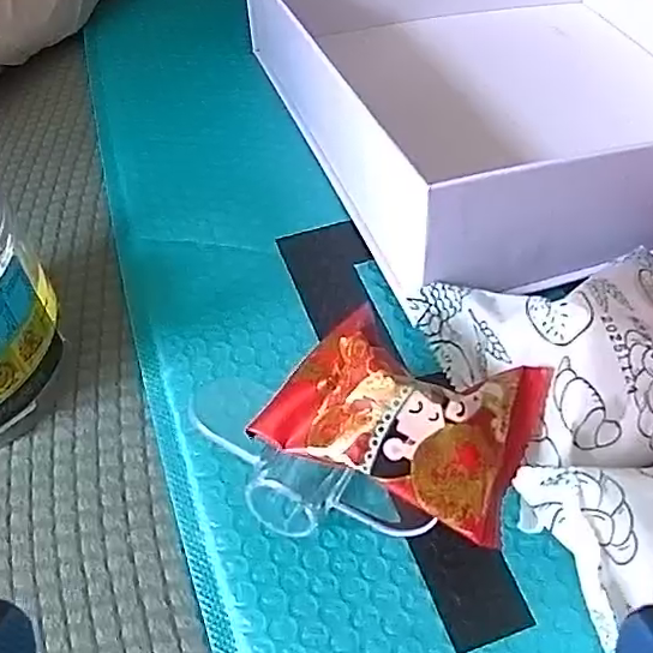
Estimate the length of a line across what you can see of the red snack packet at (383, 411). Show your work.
Real span: about 6.7 cm
Opposite edges: (290, 378), (521, 460)
Span in the image = sqrt((521 - 290)^2 + (460 - 378)^2) = 245 px
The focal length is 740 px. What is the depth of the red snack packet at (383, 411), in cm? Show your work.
Depth = focal length * real span / span in the image = 740 * 6.7 / 245 = 20.2 cm
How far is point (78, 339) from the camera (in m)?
0.27
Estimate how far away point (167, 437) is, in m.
0.24
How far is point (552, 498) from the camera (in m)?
0.19
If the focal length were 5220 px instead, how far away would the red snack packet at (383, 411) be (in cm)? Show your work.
Depth = focal length * real span / span in the image = 5220 * 6.7 / 245 = 142.8 cm
